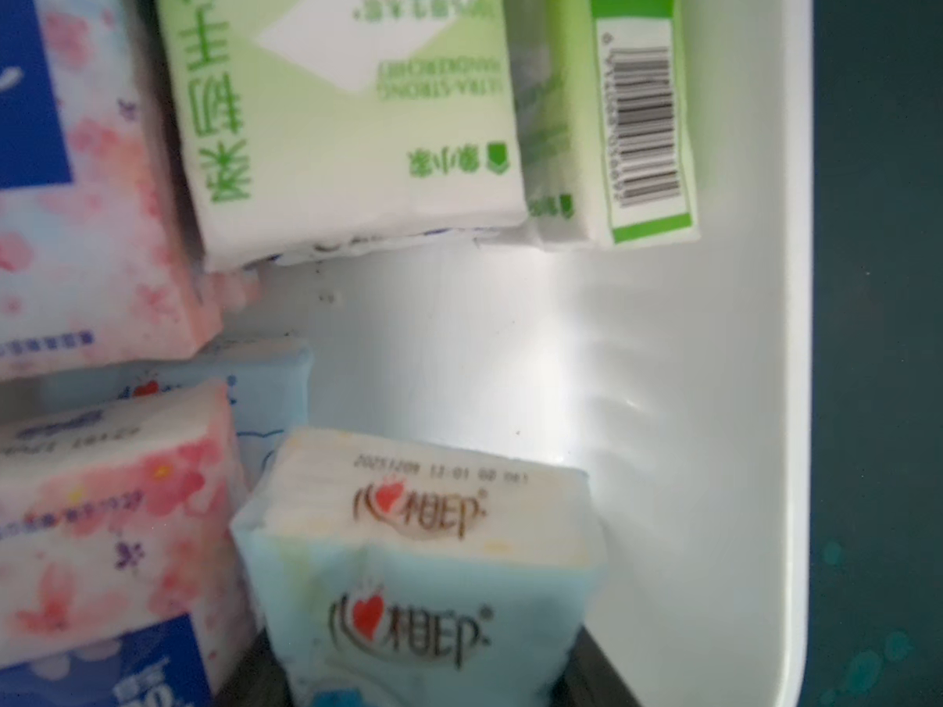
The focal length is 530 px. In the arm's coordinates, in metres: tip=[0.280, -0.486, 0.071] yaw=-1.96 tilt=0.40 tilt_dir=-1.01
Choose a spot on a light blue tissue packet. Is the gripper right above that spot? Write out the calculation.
Light blue tissue packet: pixel (413, 603)
Where the gripper would land: (428, 641)
Gap right in the image ≈ -0.009 m
Gap up in the image ≈ 0.024 m
Image right, in the arm's axes = (cos(yaw), sin(yaw)) = (cos(-1.96), sin(-1.96)) = (-0.379, -0.925)
Image up, in the arm's axes = (-sin(yaw), cos(yaw)) = (0.925, -0.379)
Move = gap right × image right + gap up × image up = -0.009 × (-0.379, -0.925) + 0.024 × (0.925, -0.379) = (0.026, -0.001) m
Goal = tip + move = (0.280, -0.486) + (0.026, -0.001) = (0.306, -0.487) m
Distance to move = √(0.026² + (-0.001)²) = 0.026 m
Lined up (within 0.02 m)? 0.026 ≥ 0.02, so no
